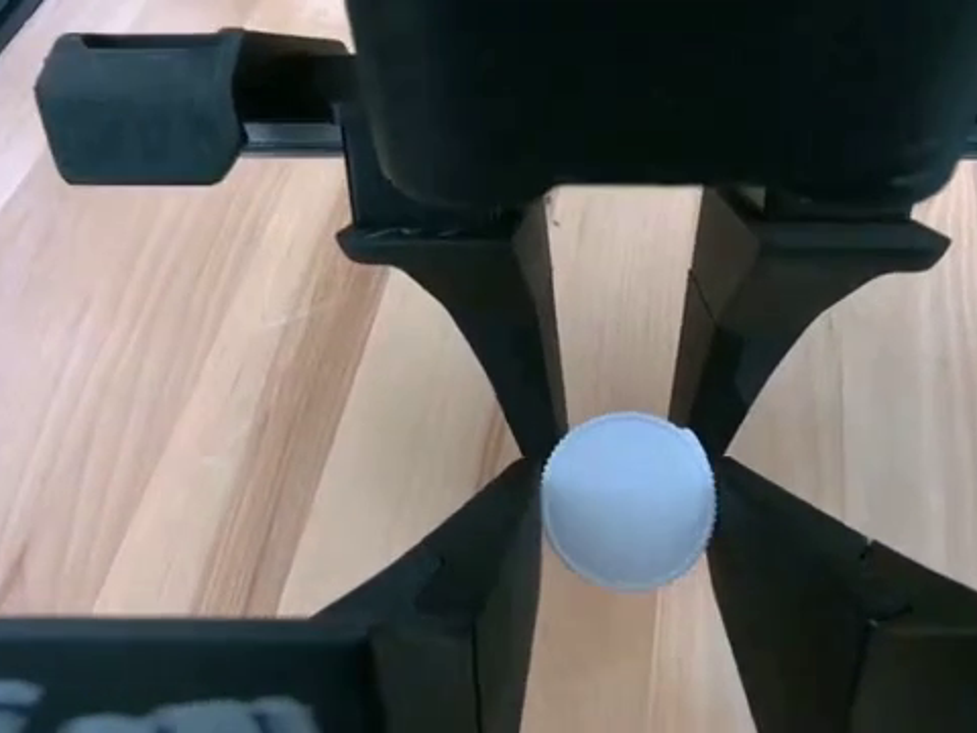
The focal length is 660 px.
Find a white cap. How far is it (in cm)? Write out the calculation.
Pixel: (625, 471)
Edges: (628, 414), (628, 589)
Span in pixels = 589 - 414 = 175 px
Actual span: about 2.5 cm
Distance = focal length * actual span / span in pixels = 660 * 2.5 / 175 = 9.4 cm
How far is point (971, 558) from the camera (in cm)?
16.6
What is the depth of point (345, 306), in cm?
20.3
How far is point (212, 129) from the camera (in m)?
0.092
